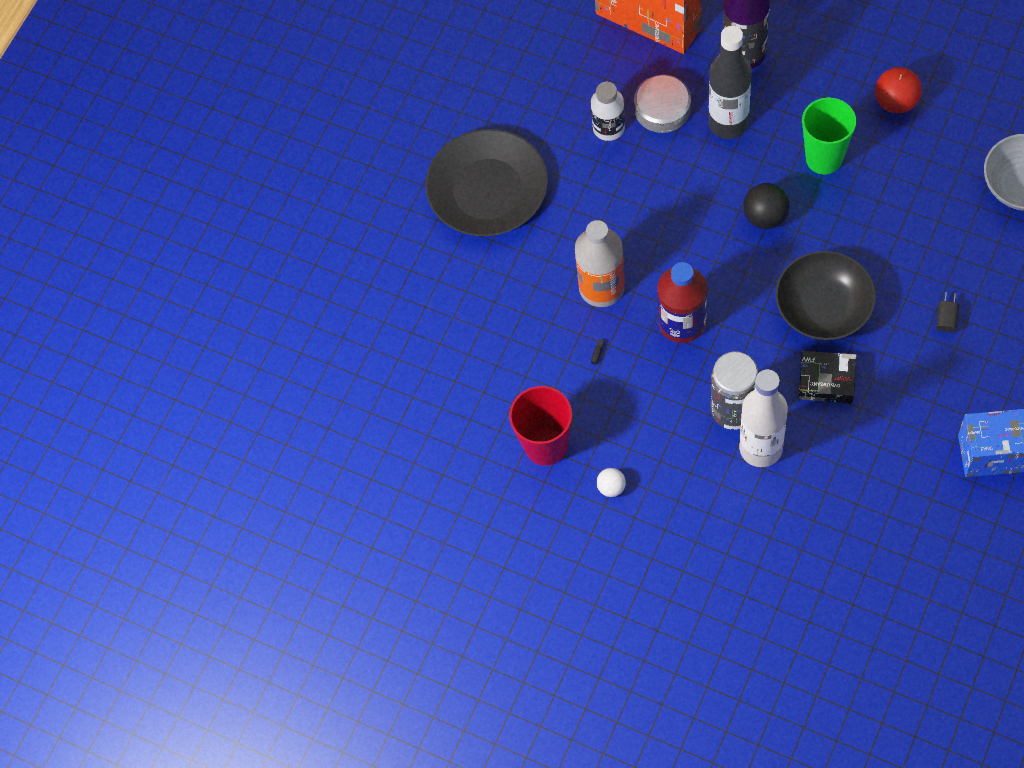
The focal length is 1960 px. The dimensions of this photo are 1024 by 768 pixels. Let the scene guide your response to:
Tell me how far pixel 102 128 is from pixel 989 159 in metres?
1.34

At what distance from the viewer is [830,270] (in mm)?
2817

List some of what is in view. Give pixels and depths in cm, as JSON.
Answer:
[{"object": "can", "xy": [662, 103], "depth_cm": 292.6}]

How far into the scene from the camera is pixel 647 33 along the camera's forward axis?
9.859 ft

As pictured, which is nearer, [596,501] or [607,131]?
[596,501]

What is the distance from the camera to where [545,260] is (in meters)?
2.88

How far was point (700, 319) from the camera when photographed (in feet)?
9.05

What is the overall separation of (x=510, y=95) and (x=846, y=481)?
31.22 inches

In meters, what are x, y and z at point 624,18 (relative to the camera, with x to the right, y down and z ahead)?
(0.172, -0.559, 3.005)

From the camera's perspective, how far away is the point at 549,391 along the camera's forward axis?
2.67 m

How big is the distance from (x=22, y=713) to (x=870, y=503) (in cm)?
118.8

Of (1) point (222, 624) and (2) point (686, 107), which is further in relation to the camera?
(2) point (686, 107)

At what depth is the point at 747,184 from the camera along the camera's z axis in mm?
2900

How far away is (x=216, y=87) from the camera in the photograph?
304.3cm

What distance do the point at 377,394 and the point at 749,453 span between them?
53.8 cm

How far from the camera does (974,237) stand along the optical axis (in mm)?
2835

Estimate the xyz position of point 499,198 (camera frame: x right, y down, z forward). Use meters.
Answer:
(-0.019, -0.276, 2.919)

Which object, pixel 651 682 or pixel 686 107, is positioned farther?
pixel 686 107
